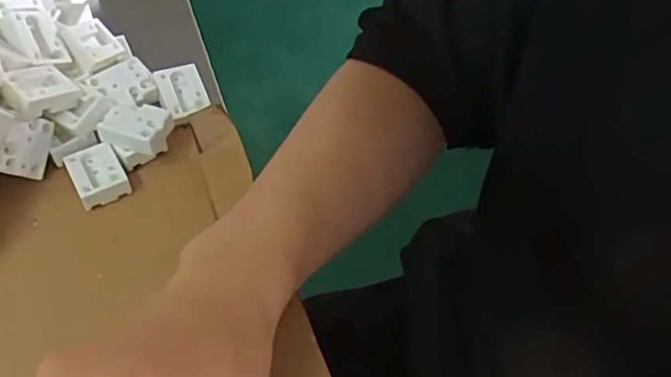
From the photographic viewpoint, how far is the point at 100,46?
395 millimetres

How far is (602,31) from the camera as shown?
322 mm

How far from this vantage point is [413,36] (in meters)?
0.353

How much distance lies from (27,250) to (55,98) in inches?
3.49

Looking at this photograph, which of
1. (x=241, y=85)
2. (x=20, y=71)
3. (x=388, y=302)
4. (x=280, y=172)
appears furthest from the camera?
(x=241, y=85)

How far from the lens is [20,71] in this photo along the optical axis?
0.340 metres

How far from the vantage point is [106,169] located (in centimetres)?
34.8

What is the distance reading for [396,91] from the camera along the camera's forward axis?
352 millimetres

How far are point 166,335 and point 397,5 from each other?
25.0 cm

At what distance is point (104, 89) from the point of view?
14.51 inches

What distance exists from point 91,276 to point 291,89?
1.594 m

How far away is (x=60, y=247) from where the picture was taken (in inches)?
12.70

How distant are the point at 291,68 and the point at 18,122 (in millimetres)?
1630

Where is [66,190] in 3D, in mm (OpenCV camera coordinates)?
(-159, 1, 345)

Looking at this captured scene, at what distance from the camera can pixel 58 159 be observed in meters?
0.355

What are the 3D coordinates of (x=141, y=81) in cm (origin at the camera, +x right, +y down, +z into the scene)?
(-12.4, -6.9, 37.9)

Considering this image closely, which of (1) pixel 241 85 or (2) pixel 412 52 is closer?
(2) pixel 412 52

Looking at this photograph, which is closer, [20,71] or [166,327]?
[166,327]

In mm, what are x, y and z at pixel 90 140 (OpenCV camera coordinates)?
(-148, -29, 356)

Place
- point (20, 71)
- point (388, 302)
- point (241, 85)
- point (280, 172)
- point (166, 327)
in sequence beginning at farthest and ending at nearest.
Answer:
point (241, 85)
point (388, 302)
point (20, 71)
point (280, 172)
point (166, 327)

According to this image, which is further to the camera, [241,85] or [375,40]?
[241,85]

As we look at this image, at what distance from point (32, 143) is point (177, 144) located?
84 mm

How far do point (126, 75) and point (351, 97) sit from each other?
0.148m
